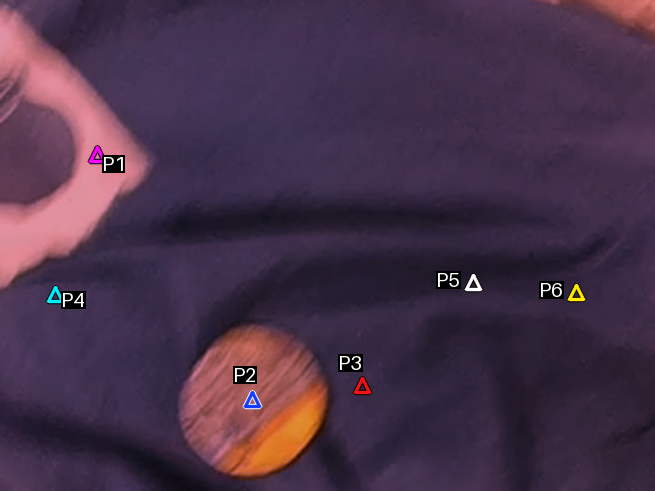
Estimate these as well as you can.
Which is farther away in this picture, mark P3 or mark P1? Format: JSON {"estimate": "mark P1"}
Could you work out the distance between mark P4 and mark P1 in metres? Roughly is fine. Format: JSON {"estimate_m": 0.05}
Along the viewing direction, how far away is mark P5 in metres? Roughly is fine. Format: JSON {"estimate_m": 0.23}
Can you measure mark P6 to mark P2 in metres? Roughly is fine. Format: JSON {"estimate_m": 0.11}
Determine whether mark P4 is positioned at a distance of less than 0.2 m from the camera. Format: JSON {"estimate": false}
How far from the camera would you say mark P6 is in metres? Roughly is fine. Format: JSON {"estimate_m": 0.22}
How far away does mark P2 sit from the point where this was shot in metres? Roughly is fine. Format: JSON {"estimate_m": 0.22}
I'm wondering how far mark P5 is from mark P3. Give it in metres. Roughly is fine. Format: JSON {"estimate_m": 0.05}
